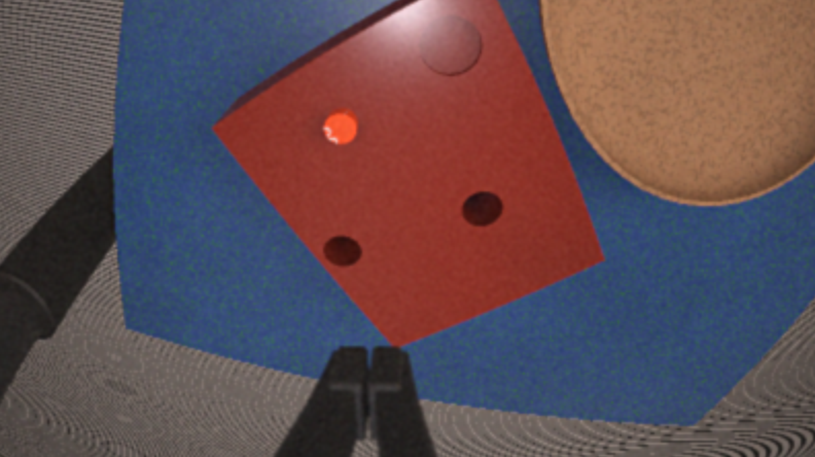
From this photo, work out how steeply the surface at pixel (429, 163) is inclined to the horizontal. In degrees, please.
roughly 0°
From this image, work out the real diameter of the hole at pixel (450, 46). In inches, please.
roughly 1.2 inches
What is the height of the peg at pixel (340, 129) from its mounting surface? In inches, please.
roughly 0.4 inches
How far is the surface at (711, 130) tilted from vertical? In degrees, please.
roughly 89°
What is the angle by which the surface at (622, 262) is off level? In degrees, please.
roughly 0°
